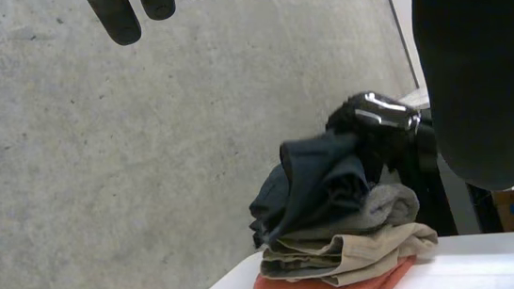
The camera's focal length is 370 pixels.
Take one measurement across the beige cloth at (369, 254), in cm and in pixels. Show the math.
Physical size ≈ 27.5 cm
Edges: (261, 268), (433, 247)
Size in pixels = √((433 − 261)² + (268 − 247)²) = 173 px
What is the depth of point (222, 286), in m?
0.767
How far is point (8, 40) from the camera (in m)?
0.591
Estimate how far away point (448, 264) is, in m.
0.560
